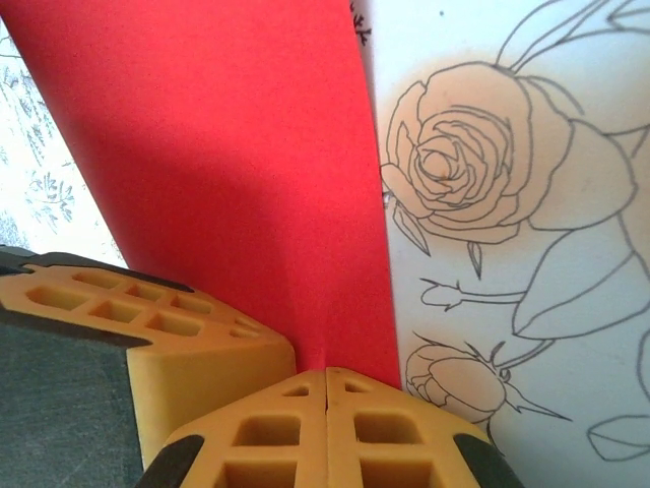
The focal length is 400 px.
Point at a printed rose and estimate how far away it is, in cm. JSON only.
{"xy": [485, 157], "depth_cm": 5.7}
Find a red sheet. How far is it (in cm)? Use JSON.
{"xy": [215, 119], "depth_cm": 8.5}
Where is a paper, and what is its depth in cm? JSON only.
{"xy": [513, 104], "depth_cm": 5.3}
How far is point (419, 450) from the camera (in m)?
0.060
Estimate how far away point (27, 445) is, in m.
0.067
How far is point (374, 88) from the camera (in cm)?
6.6
